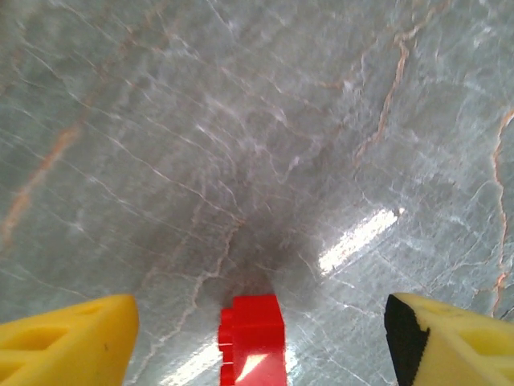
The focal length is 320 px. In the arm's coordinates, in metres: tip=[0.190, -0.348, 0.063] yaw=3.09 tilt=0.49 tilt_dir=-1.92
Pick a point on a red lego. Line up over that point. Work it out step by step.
Red lego: at (250, 333)
Spot straight below the gripper: (241, 273)
Offset right in the picture ≈ 0.000 m
Offset up in the picture ≈ -0.015 m
Picture right, in the arm's axes = (cos(yaw), sin(yaw)) = (cos(3.09), sin(3.09)) = (-0.999, 0.052)
Picture up, in the arm's axes = (-sin(yaw), cos(yaw)) = (-0.052, -0.999)
Move = offset right · picture right + offset up · picture up = 0.000 · (-0.999, 0.052) + (-0.015) · (-0.052, -0.999) = (0.001, 0.015) m
New position = tip + move = (0.190, -0.348) + (0.001, 0.015) = (0.191, -0.333) m
Distance to move = √(0.001² + 0.015²) = 0.015 m
Already lined up (within 0.02 m)? 0.015 < 0.02, so yes
